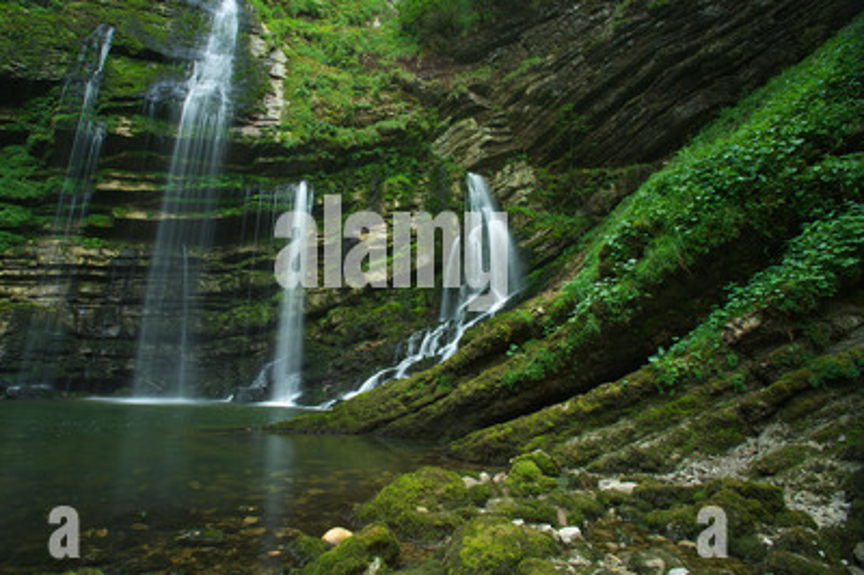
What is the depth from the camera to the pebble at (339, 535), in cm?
298.0
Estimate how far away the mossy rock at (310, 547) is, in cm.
280.8
